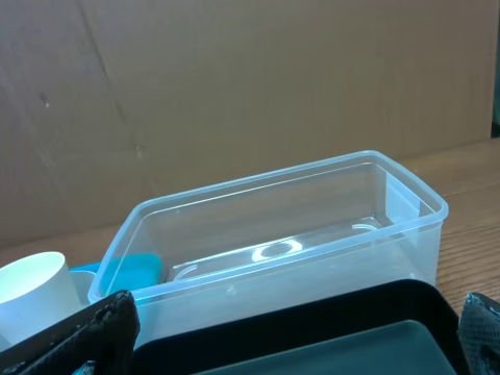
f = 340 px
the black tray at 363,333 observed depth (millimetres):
306
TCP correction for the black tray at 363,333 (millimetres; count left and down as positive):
(-59, 178)
